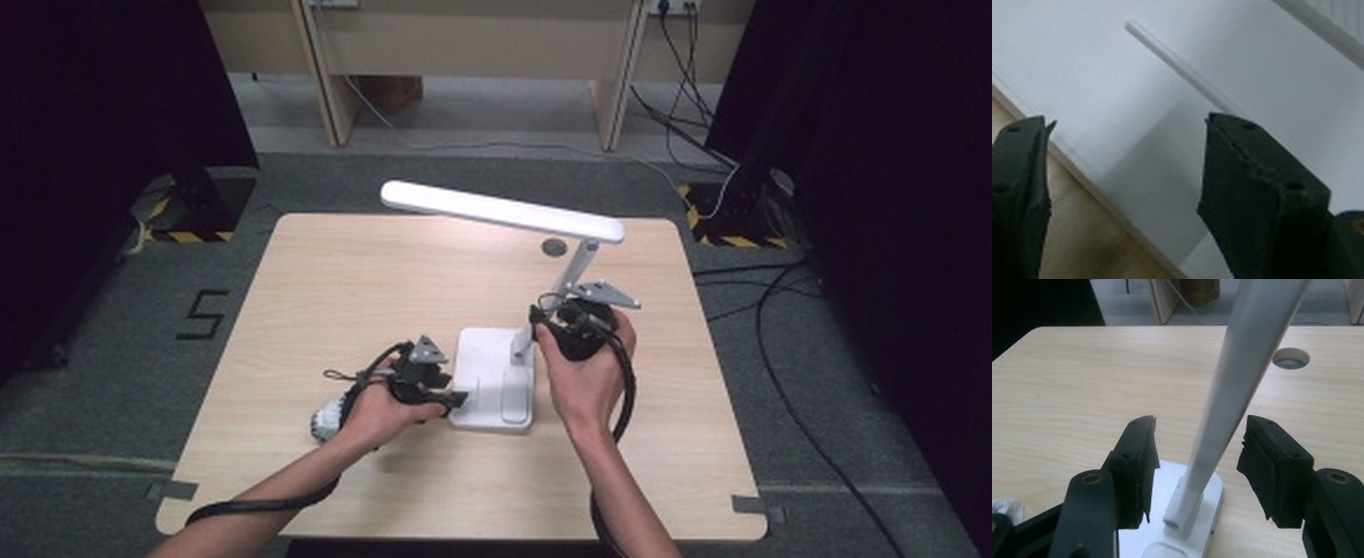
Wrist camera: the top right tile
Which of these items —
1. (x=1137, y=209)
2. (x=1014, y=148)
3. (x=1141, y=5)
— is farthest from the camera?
(x=1141, y=5)

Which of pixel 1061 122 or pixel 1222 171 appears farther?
pixel 1061 122

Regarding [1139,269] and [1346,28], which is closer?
[1139,269]

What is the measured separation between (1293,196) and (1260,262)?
0.042 ft

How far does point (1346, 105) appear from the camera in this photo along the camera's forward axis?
148 mm

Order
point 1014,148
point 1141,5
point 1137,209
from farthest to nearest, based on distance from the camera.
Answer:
point 1141,5 → point 1137,209 → point 1014,148

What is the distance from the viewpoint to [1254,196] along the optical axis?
79 millimetres

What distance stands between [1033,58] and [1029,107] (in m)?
0.01

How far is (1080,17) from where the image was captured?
0.13 metres

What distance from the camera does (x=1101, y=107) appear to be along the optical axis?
0.12 metres

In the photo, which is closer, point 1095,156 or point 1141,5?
point 1095,156

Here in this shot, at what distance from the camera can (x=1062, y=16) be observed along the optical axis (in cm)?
12.9

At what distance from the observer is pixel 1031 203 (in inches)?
2.94

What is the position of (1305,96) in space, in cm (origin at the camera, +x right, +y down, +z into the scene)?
(3.7, -1.3, 14.5)

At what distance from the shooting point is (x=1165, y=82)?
5.13 inches

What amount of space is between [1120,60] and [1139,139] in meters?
0.03

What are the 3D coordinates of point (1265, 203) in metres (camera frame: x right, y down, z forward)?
(0.013, 0.010, 0.077)

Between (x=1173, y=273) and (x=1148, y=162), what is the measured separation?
0.092 feet

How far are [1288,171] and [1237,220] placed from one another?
13 millimetres

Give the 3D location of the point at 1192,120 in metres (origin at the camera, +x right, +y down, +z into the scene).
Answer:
(0.003, -0.005, 0.116)

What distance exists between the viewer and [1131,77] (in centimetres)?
12.9

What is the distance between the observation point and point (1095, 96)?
12.4 centimetres
